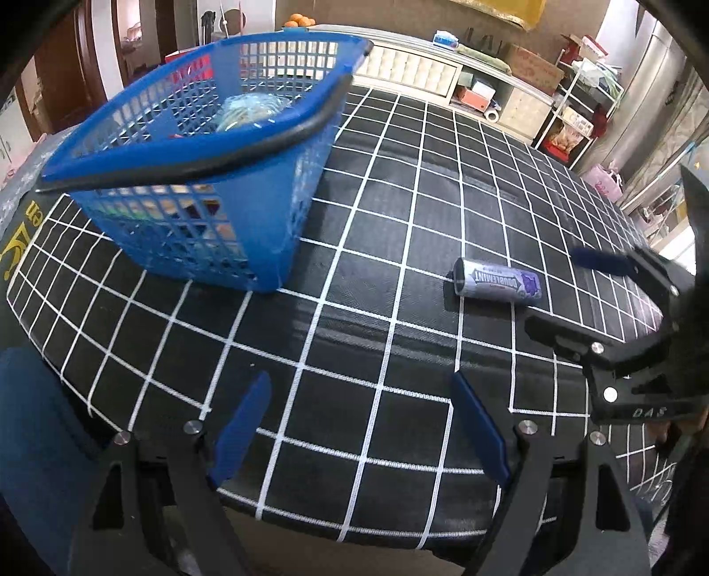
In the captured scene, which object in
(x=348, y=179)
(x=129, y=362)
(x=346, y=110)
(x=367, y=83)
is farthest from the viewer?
(x=367, y=83)

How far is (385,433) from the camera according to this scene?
148 millimetres

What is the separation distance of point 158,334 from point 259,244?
0.109 meters

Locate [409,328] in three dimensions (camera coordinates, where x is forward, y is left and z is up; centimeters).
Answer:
(18.2, -3.4, -2.1)

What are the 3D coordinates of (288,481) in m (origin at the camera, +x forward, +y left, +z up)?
(0.126, 0.040, -0.105)

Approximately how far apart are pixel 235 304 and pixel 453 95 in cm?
167.1

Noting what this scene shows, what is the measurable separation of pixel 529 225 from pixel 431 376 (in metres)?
0.219

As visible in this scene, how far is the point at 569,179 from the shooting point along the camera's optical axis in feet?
1.173

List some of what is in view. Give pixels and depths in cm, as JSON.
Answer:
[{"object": "small purple-and-silver cylinder", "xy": [496, 282], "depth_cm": 18.6}]

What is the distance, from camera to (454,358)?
0.578 ft

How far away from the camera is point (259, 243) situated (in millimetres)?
123

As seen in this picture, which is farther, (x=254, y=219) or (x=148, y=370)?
(x=148, y=370)

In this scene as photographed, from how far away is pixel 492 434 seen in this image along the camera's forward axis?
0.229ft

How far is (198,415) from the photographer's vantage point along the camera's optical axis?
0.134 metres

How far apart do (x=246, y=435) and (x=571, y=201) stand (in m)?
0.494

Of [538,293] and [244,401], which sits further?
[538,293]

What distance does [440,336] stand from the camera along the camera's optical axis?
0.182m

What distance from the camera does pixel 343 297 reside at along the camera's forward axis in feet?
0.610
